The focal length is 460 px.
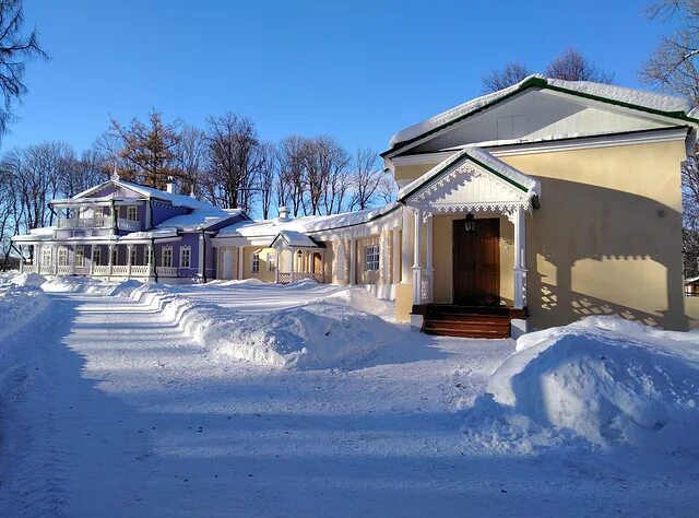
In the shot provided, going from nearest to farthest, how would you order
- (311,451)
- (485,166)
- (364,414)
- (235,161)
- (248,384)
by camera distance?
(311,451) < (364,414) < (248,384) < (485,166) < (235,161)

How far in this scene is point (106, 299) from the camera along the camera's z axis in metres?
17.3

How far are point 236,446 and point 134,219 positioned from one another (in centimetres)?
3304

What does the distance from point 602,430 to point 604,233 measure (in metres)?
7.49

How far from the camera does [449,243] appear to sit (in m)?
11.8

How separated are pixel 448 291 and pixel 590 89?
18.7 ft

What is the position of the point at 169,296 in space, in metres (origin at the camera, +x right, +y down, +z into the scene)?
(-5.94, 1.25, 15.26)

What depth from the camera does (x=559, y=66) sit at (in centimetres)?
3180

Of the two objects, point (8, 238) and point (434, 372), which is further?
point (8, 238)

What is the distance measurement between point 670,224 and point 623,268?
1.29m

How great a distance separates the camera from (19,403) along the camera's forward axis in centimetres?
472

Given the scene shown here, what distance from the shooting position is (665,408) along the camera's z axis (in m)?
4.14

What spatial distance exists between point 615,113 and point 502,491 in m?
10.2

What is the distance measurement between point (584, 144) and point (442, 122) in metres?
3.37

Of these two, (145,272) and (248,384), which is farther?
(145,272)

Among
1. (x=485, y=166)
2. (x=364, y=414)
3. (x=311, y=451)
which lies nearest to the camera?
(x=311, y=451)

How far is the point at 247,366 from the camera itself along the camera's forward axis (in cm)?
649

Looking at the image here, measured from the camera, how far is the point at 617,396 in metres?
4.28

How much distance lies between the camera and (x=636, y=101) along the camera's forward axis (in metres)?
10.1

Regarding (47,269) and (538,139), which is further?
(47,269)

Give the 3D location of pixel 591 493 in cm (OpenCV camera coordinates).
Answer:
(167, 162, 319)

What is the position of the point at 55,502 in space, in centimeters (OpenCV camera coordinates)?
(-183, 151, 287)

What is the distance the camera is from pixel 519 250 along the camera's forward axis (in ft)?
32.8
